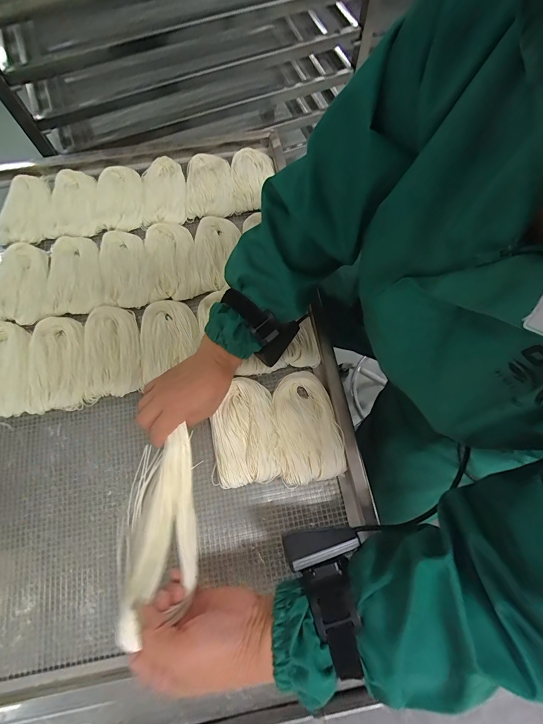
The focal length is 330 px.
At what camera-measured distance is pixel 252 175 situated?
597 mm

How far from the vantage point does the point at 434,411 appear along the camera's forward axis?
321 mm

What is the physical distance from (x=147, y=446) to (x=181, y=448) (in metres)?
0.074

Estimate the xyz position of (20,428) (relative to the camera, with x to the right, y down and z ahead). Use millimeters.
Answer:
(-351, 94, 460)

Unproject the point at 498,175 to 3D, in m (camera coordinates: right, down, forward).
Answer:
(0.147, -0.121, 0.213)

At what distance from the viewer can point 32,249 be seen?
1.794ft

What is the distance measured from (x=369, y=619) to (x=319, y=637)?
0.139ft

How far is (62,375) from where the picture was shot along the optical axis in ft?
1.545

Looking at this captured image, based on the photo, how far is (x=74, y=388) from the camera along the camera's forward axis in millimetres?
465

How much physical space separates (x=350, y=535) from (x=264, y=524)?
14.5 centimetres

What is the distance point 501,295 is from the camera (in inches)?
8.04

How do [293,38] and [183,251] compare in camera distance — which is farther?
[293,38]

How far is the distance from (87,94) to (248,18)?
1.486ft

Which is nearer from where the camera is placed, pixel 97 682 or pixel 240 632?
pixel 240 632

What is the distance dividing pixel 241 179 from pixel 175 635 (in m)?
0.638

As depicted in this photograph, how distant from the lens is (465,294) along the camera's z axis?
238 mm

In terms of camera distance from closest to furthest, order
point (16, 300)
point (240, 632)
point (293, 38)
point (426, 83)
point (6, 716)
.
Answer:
point (426, 83) < point (240, 632) < point (6, 716) < point (16, 300) < point (293, 38)

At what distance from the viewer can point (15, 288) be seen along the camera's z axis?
519mm

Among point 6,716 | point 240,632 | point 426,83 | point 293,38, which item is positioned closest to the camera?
point 426,83

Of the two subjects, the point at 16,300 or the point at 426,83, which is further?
the point at 16,300

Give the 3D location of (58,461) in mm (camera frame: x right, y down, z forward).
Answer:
(-292, 136, 451)

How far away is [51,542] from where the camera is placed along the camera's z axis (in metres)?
0.421

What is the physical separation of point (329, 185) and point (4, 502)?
1.800 ft
